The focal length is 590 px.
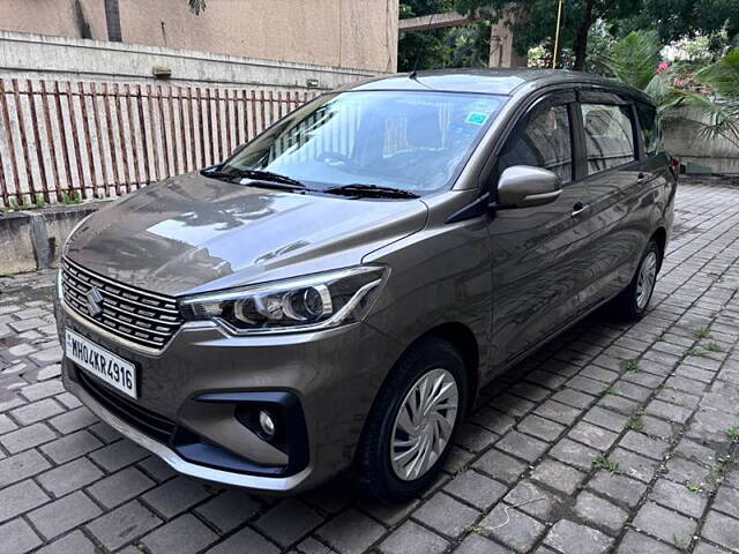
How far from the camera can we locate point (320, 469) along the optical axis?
2.10 metres

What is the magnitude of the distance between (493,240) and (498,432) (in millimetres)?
1083

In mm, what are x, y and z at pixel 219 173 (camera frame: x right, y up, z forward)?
(-825, 570, 3273)

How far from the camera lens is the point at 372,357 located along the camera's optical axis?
7.04 feet

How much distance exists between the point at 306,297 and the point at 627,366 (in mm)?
2807

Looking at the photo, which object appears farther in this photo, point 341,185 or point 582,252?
point 582,252

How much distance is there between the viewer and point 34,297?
4871 millimetres

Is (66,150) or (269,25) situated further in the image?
(269,25)

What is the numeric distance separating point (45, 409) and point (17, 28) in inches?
332

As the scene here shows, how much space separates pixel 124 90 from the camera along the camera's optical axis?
21.8 ft

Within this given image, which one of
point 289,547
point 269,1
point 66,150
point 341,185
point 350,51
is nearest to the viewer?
point 289,547

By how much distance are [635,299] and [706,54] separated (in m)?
25.9

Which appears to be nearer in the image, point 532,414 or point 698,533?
point 698,533

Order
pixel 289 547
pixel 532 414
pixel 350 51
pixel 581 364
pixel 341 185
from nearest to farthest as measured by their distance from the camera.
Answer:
pixel 289 547 < pixel 341 185 < pixel 532 414 < pixel 581 364 < pixel 350 51

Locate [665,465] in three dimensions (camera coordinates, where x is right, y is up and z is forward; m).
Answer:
(1.45, -0.93, 2.91)

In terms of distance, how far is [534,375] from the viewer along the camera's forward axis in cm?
382

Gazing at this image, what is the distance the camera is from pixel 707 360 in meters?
4.14

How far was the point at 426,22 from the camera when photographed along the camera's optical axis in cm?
1866

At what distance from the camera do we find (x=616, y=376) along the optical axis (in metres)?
3.85

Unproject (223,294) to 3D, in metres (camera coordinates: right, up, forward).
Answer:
(-0.50, -0.06, 2.03)

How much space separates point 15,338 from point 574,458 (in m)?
3.66

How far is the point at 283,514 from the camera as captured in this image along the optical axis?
8.10 ft

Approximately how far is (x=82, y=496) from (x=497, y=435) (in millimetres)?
1980
